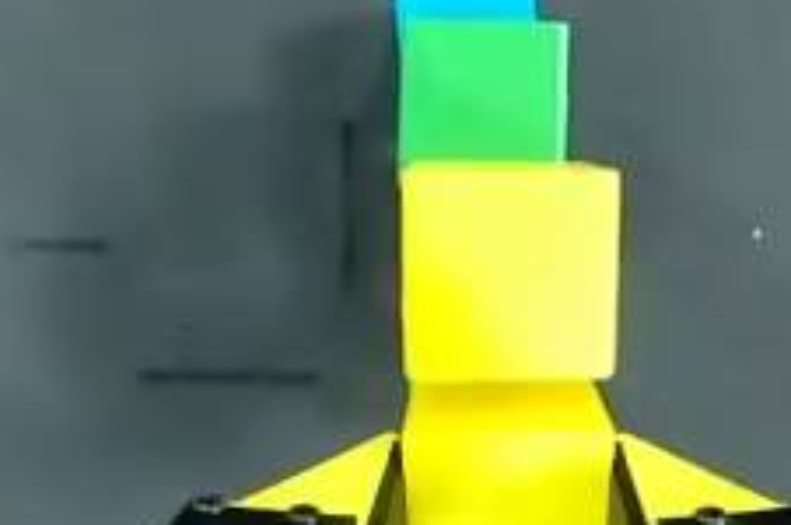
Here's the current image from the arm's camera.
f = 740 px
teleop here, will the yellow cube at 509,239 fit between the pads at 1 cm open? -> no
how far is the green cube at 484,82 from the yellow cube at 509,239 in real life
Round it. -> 4 cm
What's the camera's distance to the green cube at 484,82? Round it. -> 13 cm
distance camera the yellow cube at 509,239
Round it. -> 10 cm
